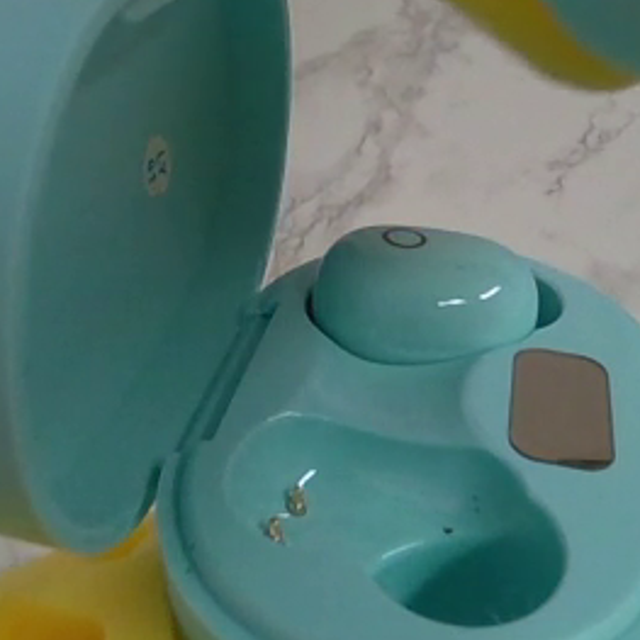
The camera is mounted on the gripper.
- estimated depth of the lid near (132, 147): 3.0 inches
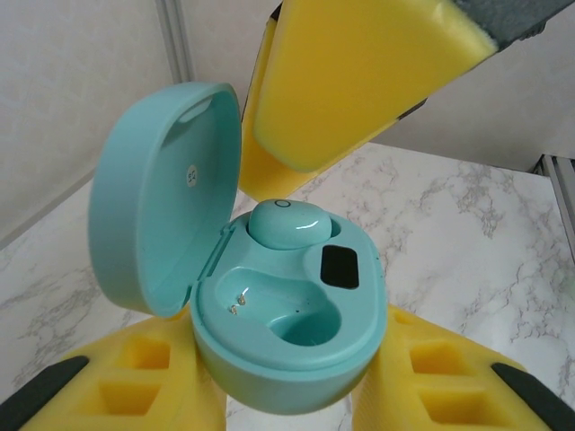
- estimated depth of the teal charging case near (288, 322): 2.8 inches
